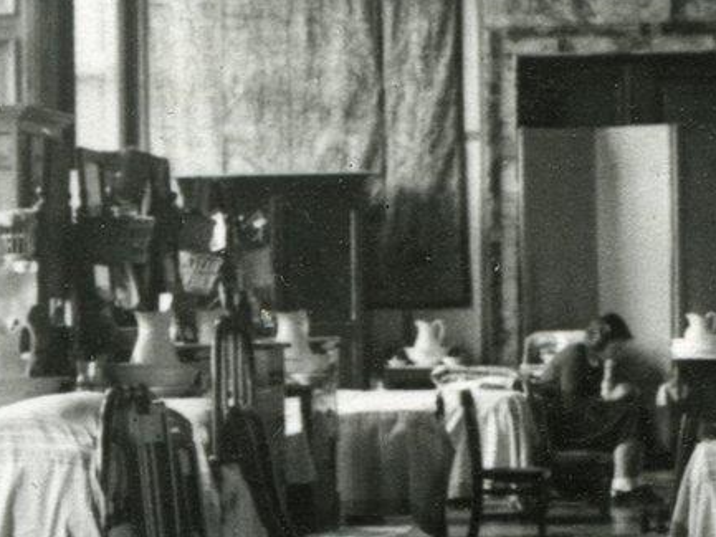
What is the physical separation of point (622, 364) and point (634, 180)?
1915mm

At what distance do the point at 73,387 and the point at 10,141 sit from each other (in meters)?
3.59

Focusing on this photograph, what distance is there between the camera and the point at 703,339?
14337mm

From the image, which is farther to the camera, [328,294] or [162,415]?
[328,294]

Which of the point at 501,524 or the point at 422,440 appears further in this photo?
the point at 501,524

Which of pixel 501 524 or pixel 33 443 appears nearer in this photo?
pixel 33 443

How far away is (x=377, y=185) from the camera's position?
15.8 metres

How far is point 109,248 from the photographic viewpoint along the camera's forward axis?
821cm

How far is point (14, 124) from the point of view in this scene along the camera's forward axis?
1029 centimetres

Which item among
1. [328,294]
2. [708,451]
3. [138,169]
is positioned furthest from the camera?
[328,294]

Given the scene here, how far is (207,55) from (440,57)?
188cm

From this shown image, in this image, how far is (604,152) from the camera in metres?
15.8

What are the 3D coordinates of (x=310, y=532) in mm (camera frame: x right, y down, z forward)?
(-169, 930, 7047)

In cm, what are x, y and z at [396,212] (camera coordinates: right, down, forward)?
(30, -44, 1581)

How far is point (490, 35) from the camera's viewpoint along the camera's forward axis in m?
15.8

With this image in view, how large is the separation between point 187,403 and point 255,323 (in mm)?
1689

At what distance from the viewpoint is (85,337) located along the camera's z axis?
7906 millimetres

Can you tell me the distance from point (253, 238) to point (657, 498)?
299cm

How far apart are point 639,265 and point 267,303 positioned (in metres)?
6.34

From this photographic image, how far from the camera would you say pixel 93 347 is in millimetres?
8014

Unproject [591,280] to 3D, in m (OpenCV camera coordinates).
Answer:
(1.84, 0.09, 15.84)

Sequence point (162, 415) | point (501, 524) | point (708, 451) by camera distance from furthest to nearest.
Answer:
point (501, 524) > point (708, 451) > point (162, 415)

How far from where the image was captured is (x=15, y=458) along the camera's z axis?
16.2 feet
